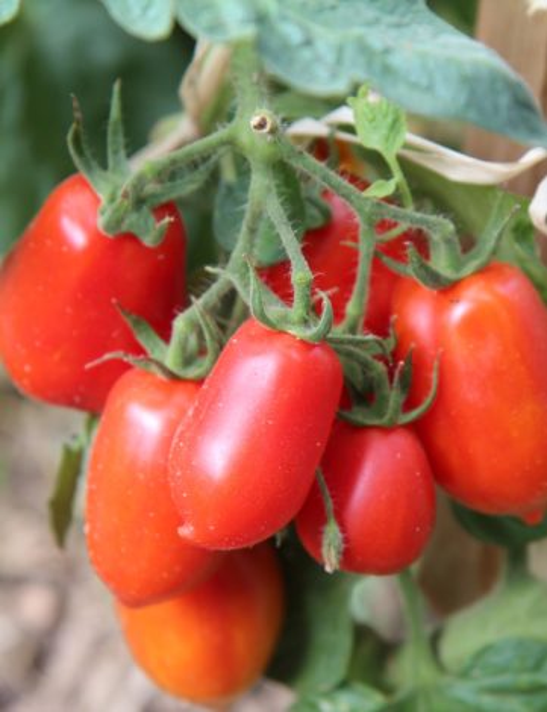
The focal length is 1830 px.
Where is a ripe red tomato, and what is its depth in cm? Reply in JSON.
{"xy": [141, 493], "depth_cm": 46.1}
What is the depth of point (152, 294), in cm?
49.1
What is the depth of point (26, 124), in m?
0.604
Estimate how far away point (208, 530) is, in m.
0.433
